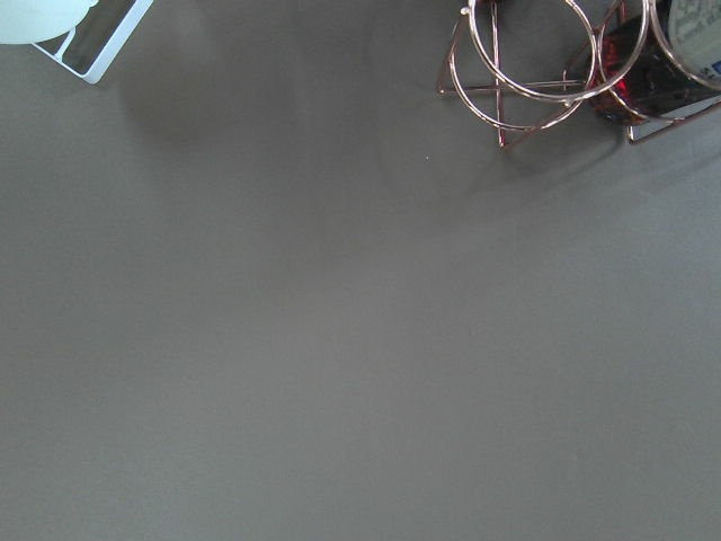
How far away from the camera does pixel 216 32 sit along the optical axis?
380mm

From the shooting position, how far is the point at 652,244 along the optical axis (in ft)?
1.23

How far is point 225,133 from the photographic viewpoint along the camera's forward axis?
0.38 metres

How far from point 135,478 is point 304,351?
15.4 centimetres

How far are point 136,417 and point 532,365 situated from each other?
28.8 centimetres

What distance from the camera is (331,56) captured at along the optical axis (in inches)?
14.92

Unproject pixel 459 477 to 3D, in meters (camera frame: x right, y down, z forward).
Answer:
(0.070, 0.146, 0.376)

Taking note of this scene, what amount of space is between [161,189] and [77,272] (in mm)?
86

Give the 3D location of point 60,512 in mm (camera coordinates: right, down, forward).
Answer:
(-220, 175, 381)

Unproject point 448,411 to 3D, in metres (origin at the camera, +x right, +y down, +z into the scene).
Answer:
(0.063, 0.099, 0.376)

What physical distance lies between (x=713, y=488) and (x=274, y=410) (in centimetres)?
32.0

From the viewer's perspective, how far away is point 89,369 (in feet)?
1.25

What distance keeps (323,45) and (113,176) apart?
18.0 centimetres

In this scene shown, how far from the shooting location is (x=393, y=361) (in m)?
0.38

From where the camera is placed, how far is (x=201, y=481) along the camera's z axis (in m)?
0.38

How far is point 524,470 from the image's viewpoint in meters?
0.38

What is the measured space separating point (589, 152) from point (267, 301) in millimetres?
255

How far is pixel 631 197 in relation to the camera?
1.228 feet
